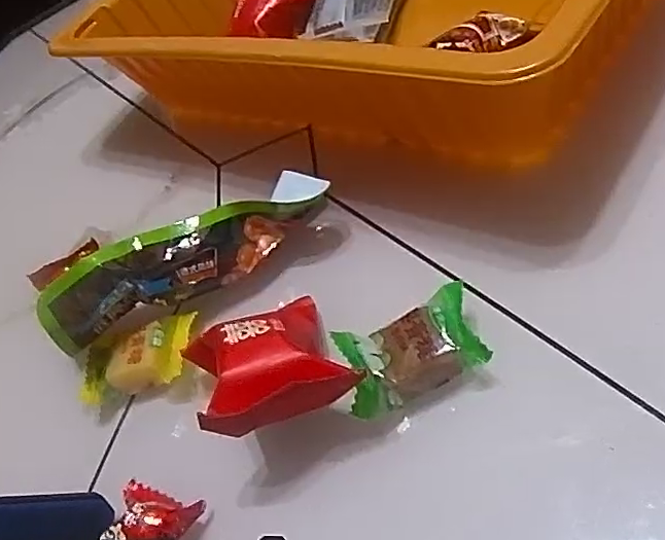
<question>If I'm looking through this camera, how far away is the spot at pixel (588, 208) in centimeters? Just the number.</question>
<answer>24.9</answer>
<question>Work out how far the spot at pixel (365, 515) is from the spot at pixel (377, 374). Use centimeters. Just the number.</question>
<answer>4.0</answer>
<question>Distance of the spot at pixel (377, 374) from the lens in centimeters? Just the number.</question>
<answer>21.9</answer>
